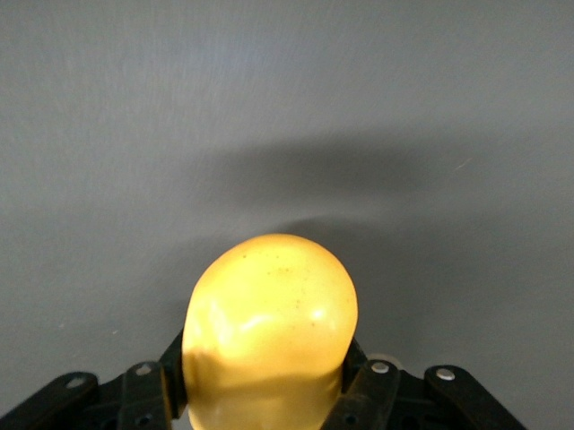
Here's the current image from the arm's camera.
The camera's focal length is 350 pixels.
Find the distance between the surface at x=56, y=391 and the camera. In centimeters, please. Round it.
10 centimeters

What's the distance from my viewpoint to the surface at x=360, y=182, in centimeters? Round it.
17 centimeters

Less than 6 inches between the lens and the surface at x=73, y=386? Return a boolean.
true

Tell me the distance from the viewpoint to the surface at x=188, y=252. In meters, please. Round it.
0.17 meters

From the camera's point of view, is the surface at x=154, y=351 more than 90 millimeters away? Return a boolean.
true

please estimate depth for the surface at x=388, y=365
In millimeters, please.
115 millimeters

